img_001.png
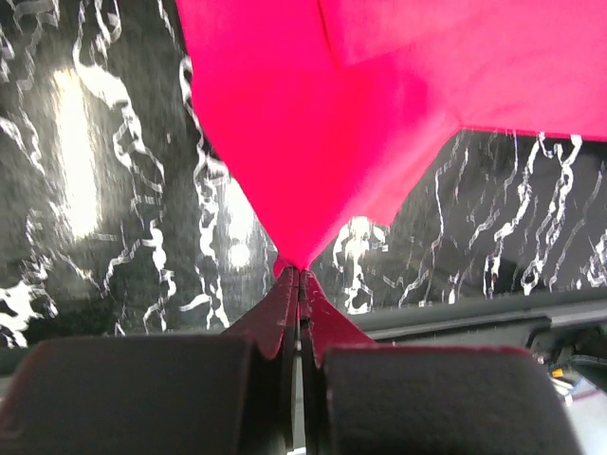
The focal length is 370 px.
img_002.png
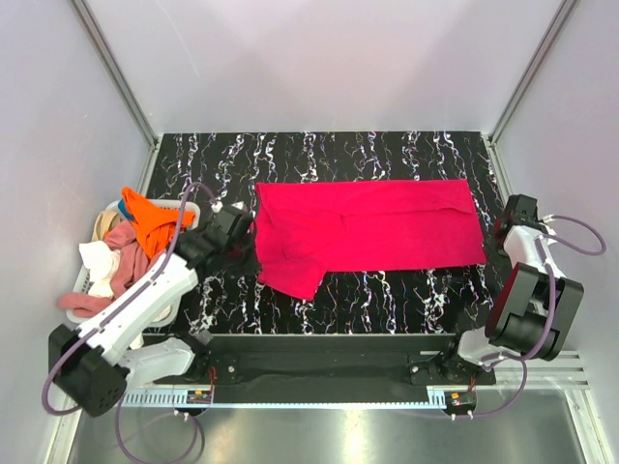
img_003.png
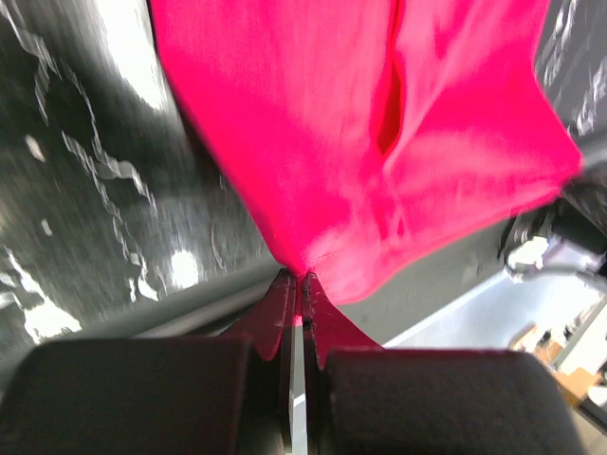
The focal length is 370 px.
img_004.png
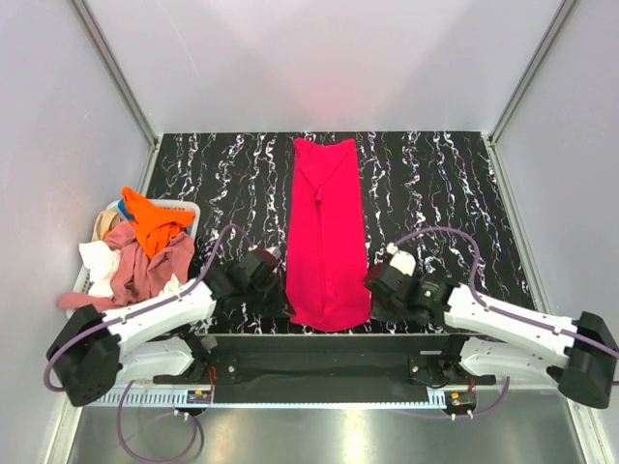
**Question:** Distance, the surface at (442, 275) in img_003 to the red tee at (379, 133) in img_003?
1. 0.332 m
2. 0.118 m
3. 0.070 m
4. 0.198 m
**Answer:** 4.

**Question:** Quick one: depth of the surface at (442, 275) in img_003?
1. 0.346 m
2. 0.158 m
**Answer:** 1.

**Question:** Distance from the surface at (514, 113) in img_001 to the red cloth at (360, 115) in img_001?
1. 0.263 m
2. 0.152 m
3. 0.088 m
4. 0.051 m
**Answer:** 2.

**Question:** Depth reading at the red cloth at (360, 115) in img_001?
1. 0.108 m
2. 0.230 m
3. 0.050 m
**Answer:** 2.

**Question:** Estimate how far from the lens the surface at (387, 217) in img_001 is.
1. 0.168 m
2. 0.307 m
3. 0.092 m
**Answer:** 2.

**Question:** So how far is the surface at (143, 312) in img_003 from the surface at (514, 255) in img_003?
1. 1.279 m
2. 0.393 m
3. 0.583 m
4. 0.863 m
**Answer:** 2.

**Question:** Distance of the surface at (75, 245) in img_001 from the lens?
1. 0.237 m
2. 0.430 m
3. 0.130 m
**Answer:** 1.

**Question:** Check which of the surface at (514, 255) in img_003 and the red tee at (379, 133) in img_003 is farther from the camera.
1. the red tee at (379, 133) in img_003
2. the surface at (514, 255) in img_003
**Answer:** 2.

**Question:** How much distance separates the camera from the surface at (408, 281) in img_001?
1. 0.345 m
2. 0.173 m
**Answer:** 1.

